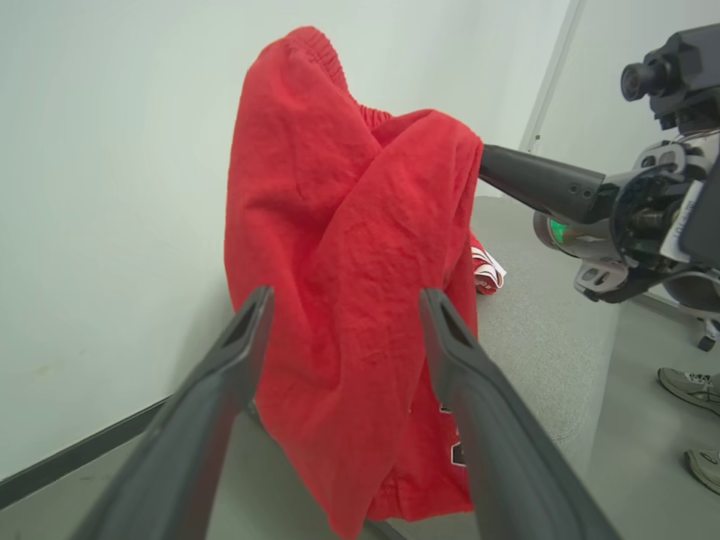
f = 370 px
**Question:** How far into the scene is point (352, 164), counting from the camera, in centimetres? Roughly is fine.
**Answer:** 18 centimetres

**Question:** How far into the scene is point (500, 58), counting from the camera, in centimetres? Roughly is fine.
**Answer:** 115 centimetres

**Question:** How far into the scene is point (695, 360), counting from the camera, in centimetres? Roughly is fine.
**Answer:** 131 centimetres

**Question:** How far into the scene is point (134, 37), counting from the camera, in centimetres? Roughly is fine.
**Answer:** 40 centimetres

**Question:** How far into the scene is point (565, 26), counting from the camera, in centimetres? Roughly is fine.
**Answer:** 125 centimetres

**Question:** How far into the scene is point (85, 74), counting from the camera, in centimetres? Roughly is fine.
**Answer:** 37 centimetres

